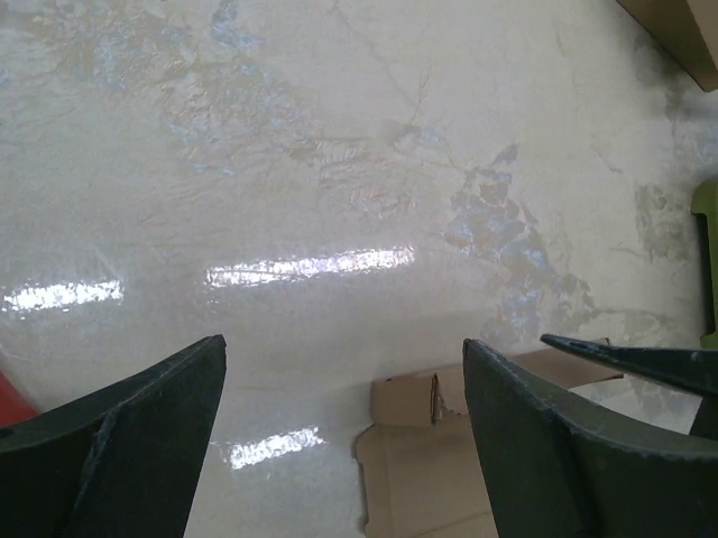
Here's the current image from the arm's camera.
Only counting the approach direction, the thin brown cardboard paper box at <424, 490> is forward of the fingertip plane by 0.7 cm.
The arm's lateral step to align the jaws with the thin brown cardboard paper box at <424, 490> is 4.9 cm to the right.
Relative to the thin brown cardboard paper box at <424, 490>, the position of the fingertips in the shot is higher.
